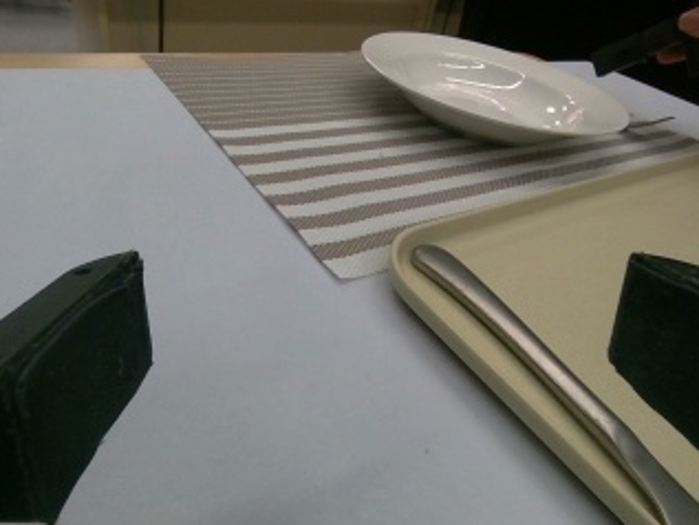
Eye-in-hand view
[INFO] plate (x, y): column 490, row 82
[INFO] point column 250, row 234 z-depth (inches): 9
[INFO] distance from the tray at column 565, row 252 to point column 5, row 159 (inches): 11
